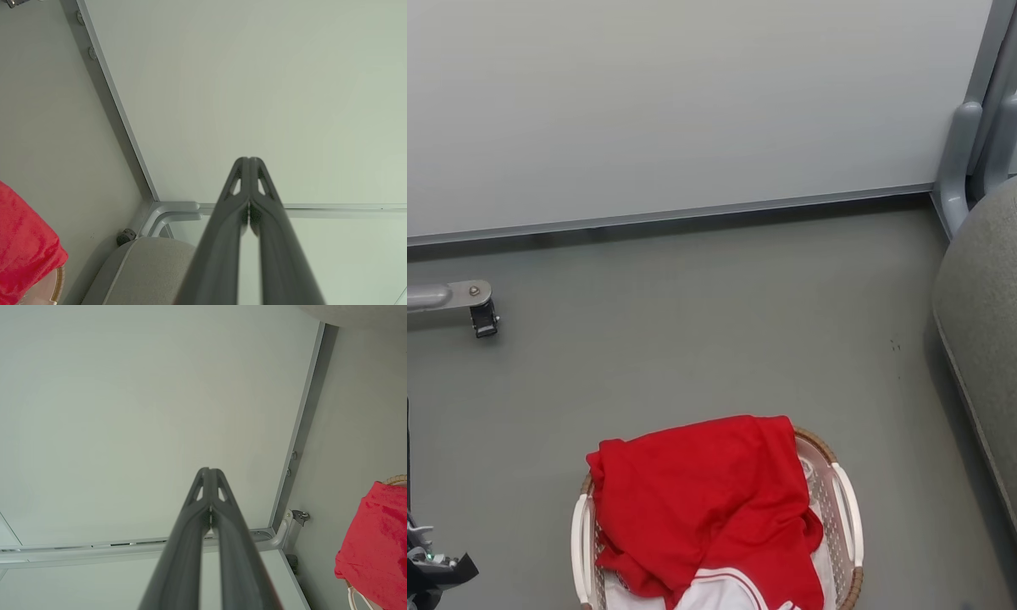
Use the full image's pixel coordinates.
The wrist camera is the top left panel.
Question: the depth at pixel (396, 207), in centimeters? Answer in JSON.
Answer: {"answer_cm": 80}

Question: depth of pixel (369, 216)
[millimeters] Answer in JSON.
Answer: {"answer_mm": 845}

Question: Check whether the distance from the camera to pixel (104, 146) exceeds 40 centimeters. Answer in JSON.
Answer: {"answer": true}

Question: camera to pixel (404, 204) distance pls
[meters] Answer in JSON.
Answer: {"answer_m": 0.78}

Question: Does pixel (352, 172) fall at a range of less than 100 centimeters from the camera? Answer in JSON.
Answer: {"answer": true}

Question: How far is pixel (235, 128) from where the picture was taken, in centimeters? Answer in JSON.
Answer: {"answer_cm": 78}

